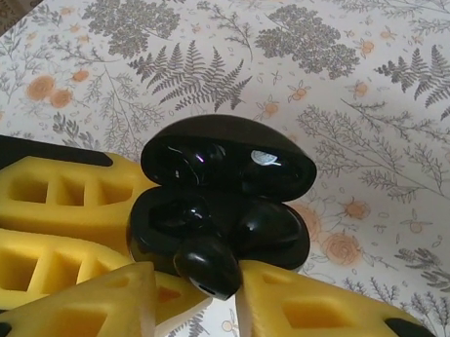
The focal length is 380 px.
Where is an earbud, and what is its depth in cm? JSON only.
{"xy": [205, 261], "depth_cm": 8.2}
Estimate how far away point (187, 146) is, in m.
0.100
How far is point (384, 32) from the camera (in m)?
0.429
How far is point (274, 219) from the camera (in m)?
0.096
